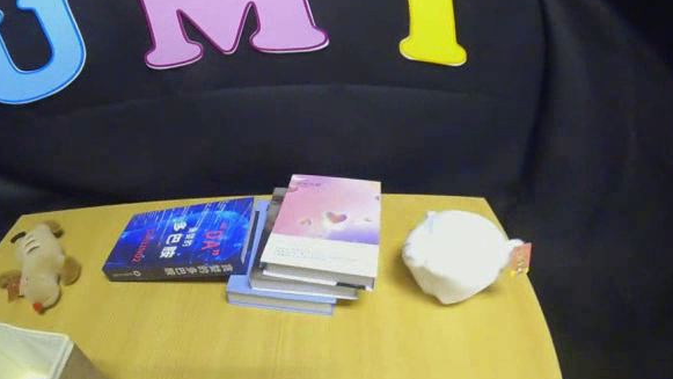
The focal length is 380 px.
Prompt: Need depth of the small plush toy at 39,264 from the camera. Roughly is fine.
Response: 531 mm.

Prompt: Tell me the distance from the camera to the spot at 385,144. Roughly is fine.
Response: 847 mm.

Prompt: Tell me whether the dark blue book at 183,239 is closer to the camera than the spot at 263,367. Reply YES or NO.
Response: NO.

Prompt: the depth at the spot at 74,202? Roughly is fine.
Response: 832 mm.

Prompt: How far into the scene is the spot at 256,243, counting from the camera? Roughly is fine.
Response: 591 mm.

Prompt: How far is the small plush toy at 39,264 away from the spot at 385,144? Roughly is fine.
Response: 765 mm.

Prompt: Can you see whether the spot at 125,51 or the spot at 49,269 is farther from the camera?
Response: The spot at 125,51.

